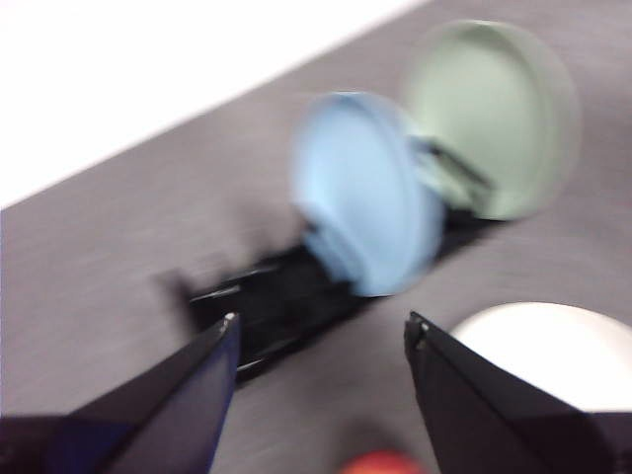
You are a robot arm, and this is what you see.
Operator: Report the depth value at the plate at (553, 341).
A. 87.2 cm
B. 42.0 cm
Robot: B
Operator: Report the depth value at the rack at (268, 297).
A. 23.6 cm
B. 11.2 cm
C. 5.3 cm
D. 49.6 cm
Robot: D
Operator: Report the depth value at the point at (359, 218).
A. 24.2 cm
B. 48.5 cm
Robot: B
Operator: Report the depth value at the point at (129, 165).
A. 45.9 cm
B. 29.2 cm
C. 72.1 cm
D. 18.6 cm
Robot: C
